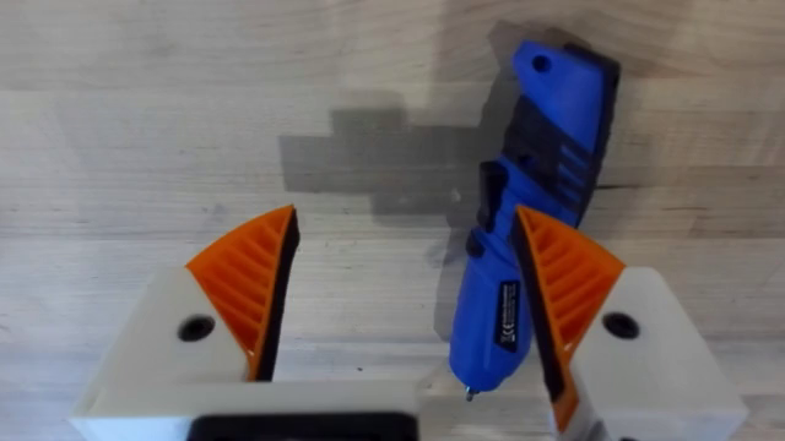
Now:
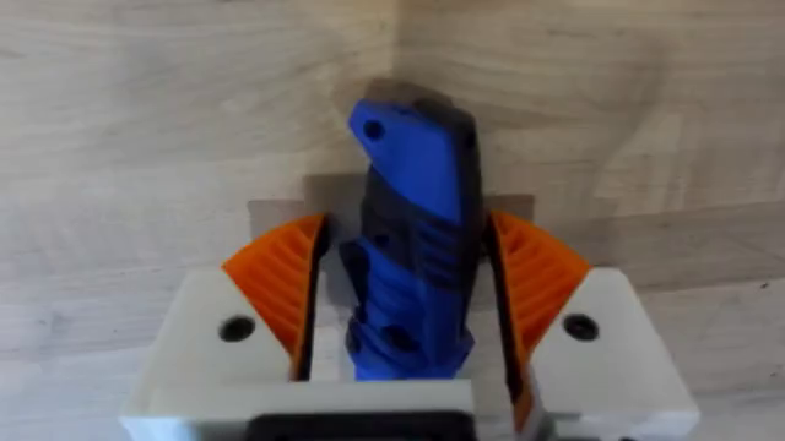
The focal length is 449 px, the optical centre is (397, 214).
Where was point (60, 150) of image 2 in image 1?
[253, 63]
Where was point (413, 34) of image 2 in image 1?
out of view
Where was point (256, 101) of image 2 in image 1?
[425, 34]
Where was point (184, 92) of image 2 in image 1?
[367, 21]
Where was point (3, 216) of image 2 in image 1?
[194, 117]
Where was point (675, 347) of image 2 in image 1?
[737, 291]
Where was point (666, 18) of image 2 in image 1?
out of view
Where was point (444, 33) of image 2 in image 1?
out of view
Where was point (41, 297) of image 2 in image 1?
[208, 191]
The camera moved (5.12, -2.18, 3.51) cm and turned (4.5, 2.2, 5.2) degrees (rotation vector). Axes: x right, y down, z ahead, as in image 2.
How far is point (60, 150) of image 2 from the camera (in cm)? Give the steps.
Same point in image 1: (253, 63)
Lens distortion: small
Without the rotation = (253, 63) rotated by (-4.5, -2.2, -5.2) degrees = (226, 114)
Disparity in x = 226 - 60 = 166 px
Pixels from centre = 226 - 397 = -171 px
Depth = (focal length · move right - pixels from centre · move ahead) / disparity = (449 · 5.12 - (-171) · 3.51) / 166 = (2298.88 - (-600.21)) / 166 = 2899.09 / 166 = 17.5 cm
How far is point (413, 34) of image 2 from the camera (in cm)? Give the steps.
Same point in image 1: out of view, so can't triangulate
Depth ≈ 16.1 cm
